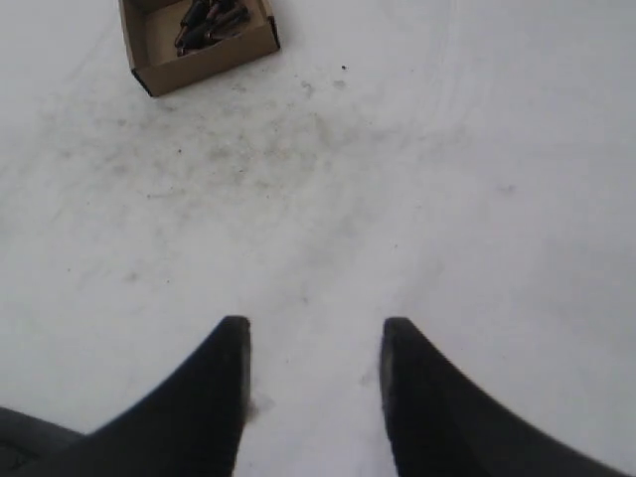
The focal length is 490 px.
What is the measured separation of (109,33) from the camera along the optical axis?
58.5 cm

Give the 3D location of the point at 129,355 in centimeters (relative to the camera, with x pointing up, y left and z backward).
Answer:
(-10.8, 14.8, -38.4)

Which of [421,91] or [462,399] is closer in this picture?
[462,399]

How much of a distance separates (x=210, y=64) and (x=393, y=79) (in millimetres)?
189

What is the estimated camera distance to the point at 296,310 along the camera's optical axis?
1.231ft

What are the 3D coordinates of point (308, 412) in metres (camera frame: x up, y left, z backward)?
(-0.135, 0.007, -0.337)

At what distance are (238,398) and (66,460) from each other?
0.148 ft

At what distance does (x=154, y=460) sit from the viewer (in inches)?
2.45

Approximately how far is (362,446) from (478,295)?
0.131 meters

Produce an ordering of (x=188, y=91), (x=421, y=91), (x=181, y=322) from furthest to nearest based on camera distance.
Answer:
(x=188, y=91) → (x=421, y=91) → (x=181, y=322)

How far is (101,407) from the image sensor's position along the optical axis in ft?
1.207

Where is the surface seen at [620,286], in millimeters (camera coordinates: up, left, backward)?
(-48, -207, -338)

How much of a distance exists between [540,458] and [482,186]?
35.1 centimetres

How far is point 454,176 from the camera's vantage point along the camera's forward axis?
0.405 m

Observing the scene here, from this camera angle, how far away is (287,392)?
34.6 centimetres

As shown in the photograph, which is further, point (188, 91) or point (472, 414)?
point (188, 91)

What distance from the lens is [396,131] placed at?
438 millimetres

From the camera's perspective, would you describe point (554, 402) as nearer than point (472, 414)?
No

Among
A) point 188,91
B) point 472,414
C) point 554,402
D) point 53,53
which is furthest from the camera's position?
point 53,53

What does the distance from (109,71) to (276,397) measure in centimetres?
41.2

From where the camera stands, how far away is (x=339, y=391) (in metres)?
0.340

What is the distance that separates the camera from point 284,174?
1.443ft

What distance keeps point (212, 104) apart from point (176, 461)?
46.9cm
